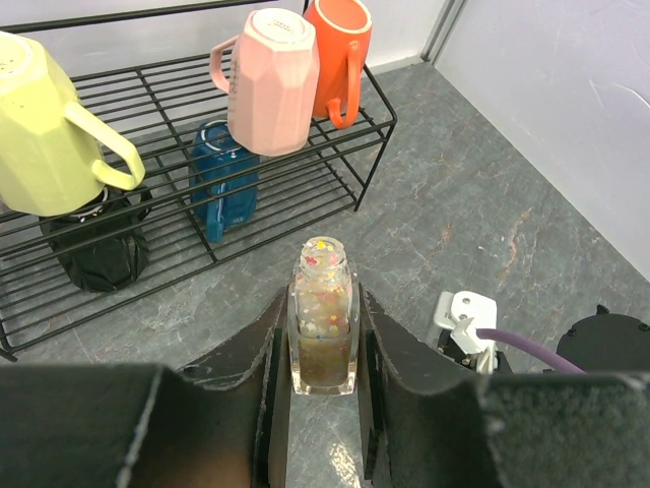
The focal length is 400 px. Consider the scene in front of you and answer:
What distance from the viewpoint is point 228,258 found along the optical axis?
0.478 metres

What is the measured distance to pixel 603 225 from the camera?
68.0cm

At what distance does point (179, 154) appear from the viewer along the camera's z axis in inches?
21.60

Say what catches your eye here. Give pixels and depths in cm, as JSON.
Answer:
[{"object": "polish bottle", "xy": [322, 305], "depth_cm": 11.3}]

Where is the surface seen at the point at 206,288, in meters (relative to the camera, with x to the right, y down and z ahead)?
(-0.144, 0.050, 0.462)

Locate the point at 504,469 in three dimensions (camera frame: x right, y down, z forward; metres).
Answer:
(0.015, 0.019, 0.034)

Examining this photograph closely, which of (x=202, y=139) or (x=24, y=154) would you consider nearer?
(x=24, y=154)

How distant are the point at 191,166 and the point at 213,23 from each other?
23.7 cm

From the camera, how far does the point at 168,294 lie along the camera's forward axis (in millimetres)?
449

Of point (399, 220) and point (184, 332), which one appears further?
point (399, 220)

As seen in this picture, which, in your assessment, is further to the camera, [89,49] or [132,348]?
[89,49]

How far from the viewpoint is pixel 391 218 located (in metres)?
0.578

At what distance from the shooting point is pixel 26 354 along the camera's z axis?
0.386 metres

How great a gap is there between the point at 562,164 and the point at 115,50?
72.5 centimetres

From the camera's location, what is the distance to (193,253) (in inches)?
18.77

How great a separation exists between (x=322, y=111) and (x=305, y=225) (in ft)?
0.516

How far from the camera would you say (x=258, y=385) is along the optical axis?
0.071 meters

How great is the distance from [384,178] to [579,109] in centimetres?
36.0
